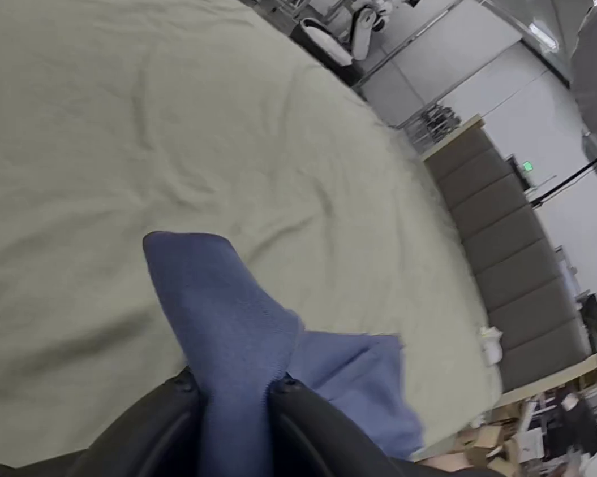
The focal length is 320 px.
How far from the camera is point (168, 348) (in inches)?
8.32

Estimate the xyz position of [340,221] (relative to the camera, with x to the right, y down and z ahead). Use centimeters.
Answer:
(6.7, -2.7, 50.8)

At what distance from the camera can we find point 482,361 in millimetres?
874

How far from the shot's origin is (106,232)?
21.2cm

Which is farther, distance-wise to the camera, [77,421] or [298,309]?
[298,309]

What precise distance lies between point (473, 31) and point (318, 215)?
11.097ft

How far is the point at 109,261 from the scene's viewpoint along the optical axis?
0.672 ft

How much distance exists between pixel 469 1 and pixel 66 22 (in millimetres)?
3967

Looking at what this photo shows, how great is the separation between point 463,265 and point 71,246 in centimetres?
124.9

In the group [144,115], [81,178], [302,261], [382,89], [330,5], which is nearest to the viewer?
[81,178]

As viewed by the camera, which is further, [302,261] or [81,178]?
[302,261]

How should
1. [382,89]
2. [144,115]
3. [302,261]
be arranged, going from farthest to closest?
1. [382,89]
2. [302,261]
3. [144,115]

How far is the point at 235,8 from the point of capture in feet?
2.363

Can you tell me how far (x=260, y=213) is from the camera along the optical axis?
360 millimetres

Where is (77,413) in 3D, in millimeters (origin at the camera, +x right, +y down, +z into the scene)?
(-128, 110, 143)

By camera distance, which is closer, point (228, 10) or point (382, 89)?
point (228, 10)

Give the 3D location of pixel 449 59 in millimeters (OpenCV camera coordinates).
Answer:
(1581, -1732, 2691)

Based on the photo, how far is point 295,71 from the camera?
752mm

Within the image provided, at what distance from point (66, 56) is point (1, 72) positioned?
0.083 m

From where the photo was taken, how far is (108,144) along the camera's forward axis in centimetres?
24.7

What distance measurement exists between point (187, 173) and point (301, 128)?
1.077 feet

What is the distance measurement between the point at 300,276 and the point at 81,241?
0.235 m

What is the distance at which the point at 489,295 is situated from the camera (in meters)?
1.125
